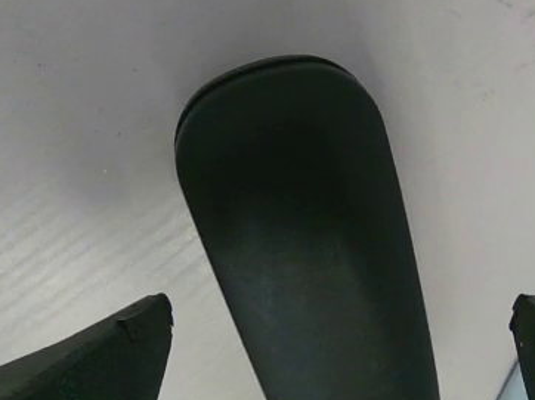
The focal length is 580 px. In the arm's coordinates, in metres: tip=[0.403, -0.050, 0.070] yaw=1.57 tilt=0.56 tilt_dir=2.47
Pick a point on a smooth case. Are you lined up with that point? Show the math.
Smooth case: pixel (308, 273)
Where the gripper would land: (311, 261)
Offset right in the picture: about -0.001 m
Offset up in the picture: about -0.004 m
Picture right, in the arm's axes = (cos(yaw), sin(yaw)) = (cos(1.57), sin(1.57)) = (0.001, 1.000)
Picture up, in the arm's axes = (-sin(yaw), cos(yaw)) = (-1.000, 0.001)
Move = offset right * picture right + offset up * picture up = -0.001 * (0.001, 1.000) + (-0.004) * (-1.000, 0.001) = (0.004, -0.001) m
Goal = tip + move = (0.403, -0.050) + (0.004, -0.001) = (0.407, -0.051) m
Length of the move = sqrt(0.004^2 + (-0.001)^2) = 0.004 m
Lined up (within 0.02 m)? 0.004 < 0.02, so yes
